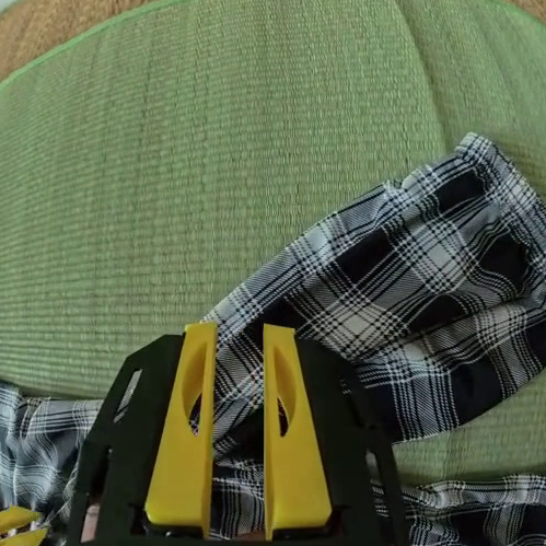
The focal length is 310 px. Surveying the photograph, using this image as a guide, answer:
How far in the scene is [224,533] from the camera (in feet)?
0.581

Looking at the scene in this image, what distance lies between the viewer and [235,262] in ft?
0.689

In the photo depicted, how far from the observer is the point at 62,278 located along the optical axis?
235 mm

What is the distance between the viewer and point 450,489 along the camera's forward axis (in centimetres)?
15.7

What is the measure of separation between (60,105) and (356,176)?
306 millimetres

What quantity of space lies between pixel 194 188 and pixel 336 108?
0.392ft

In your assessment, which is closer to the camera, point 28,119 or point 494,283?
point 494,283

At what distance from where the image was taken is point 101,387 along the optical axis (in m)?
0.216

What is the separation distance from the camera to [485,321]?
0.570ft

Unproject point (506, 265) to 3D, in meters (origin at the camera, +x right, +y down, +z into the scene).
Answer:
(0.153, -0.012, 0.173)

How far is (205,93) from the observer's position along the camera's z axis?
0.232 m

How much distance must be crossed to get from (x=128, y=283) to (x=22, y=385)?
176mm

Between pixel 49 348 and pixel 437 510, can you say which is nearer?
pixel 437 510

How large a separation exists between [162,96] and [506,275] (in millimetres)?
293

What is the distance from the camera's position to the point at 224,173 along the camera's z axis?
0.220 m

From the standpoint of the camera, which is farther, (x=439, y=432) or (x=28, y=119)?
(x=28, y=119)

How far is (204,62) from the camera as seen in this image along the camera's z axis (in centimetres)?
23.6

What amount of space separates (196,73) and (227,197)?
0.124 m

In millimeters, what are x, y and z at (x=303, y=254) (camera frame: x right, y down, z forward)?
(19, -12, 191)

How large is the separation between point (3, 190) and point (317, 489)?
0.405 m

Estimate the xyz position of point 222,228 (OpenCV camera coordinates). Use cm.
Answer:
(-3.5, -3.2, 21.5)
